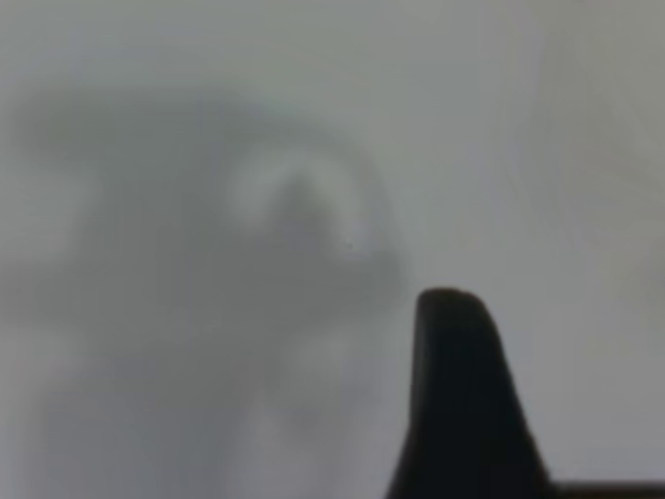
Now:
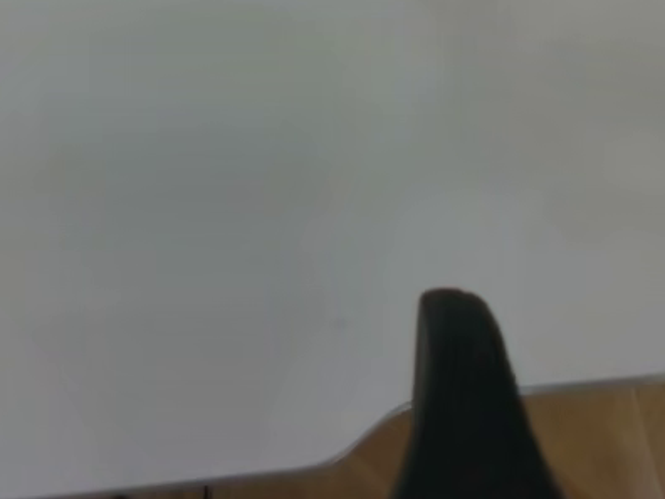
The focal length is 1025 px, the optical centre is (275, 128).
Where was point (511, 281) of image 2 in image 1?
[539, 360]
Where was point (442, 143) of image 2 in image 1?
[492, 183]
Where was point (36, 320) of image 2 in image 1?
[9, 351]
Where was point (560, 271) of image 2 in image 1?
[595, 354]
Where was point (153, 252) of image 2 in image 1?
[144, 285]
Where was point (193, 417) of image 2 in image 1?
[175, 476]
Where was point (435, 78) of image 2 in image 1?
[499, 96]
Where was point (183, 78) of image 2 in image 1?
[195, 63]
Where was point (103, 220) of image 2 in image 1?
[89, 240]
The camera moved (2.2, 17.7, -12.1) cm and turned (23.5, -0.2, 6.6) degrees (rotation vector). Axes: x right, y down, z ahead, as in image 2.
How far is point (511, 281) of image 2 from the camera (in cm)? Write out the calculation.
In image 1: (539, 360)
Lens distortion: small
With the camera's turn undone = (539, 360) rotated by (-23.5, 0.2, -6.6) degrees = (654, 836)
Shift in y = 836 - 281 = 555 px
Pixels from centre = 836 - 128 = 708 px
Depth = (focal length * move down - pixels from centre * move ahead) / shift = (1025 * 17.7 - 708 * (-12.1)) / 555 = (18142.5 - (-8566.8)) / 555 = 26709.3 / 555 = 48.1 cm
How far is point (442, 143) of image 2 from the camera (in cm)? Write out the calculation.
In image 1: (492, 183)
Lens distortion: small
With the camera's turn undone = (492, 183) rotated by (-23.5, 0.2, -6.6) degrees = (552, 609)
Shift in y = 609 - 143 = 466 px
Pixels from centre = 609 - 128 = 481 px
Depth = (focal length * move down - pixels from centre * move ahead) / shift = (1025 * 17.7 - 481 * (-12.1)) / 466 = (18142.5 - (-5820.1)) / 466 = 23962.6 / 466 = 51.4 cm
